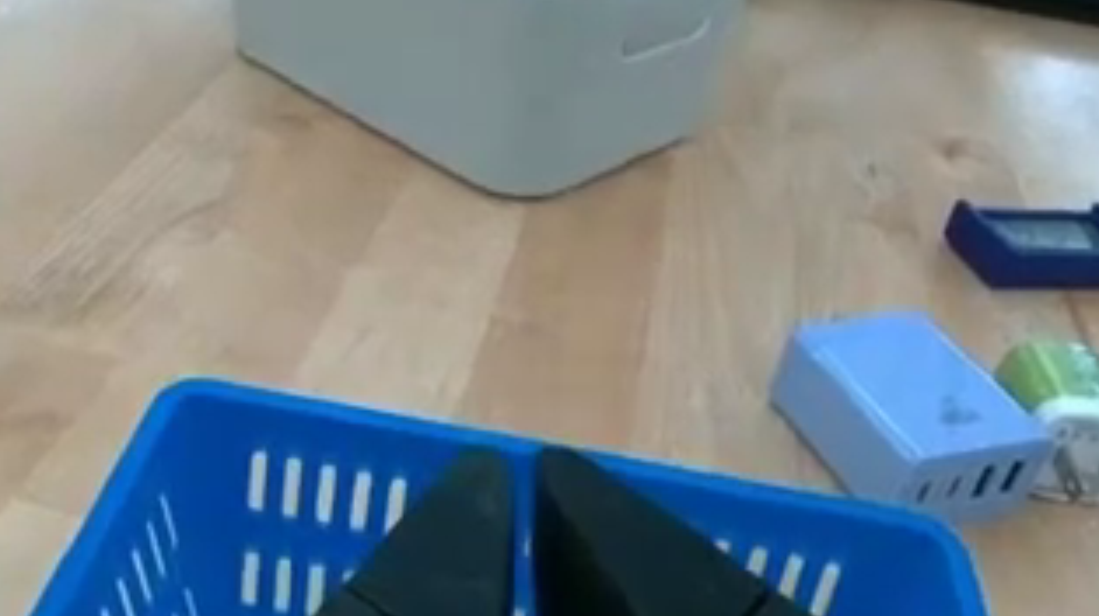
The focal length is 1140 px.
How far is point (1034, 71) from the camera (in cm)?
59.8
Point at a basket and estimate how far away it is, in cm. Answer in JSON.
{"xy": [523, 61], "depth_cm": 37.4}
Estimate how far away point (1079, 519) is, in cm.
31.1
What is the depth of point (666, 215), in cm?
42.7
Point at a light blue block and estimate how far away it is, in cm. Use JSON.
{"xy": [904, 414], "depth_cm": 29.5}
